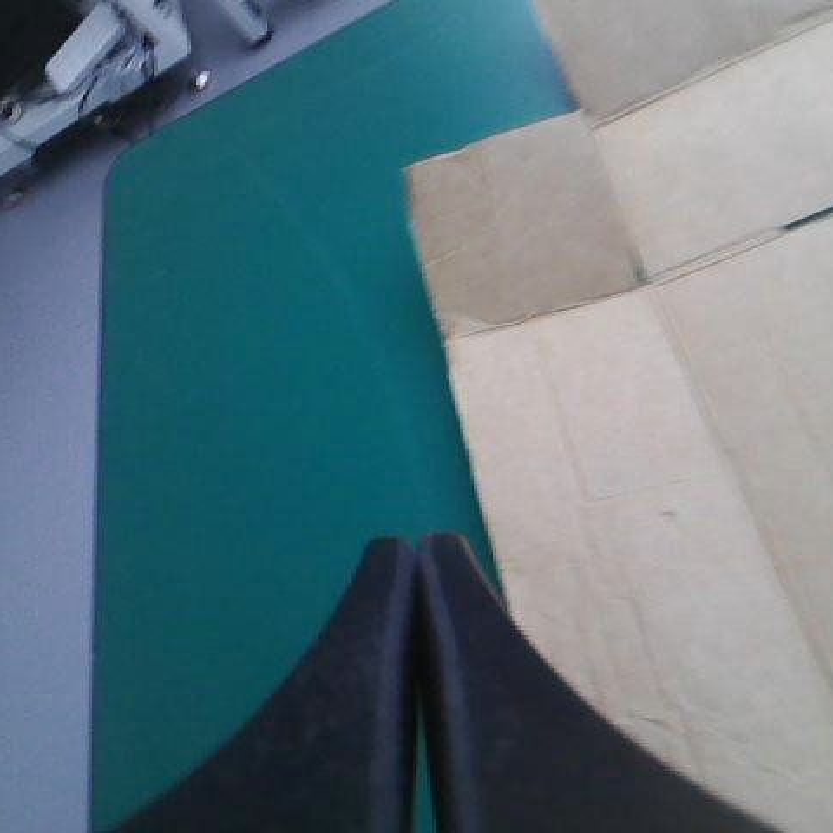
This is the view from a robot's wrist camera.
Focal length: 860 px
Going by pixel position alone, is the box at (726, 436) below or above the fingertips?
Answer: Above
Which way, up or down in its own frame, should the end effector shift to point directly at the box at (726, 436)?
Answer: Down
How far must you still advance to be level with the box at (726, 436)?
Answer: About 20.8 cm
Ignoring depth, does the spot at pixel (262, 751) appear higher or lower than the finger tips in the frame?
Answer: Lower
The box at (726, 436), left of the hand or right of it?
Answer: Right
